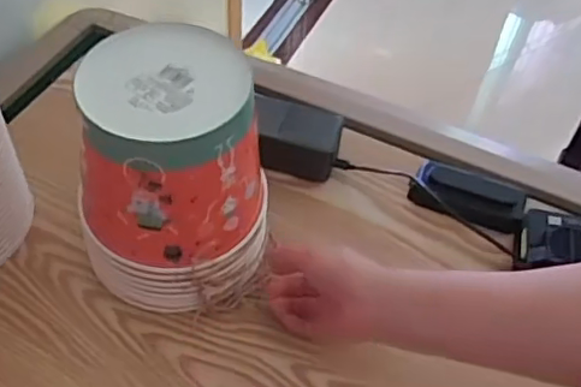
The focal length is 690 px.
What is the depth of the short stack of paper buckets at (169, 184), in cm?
56.7
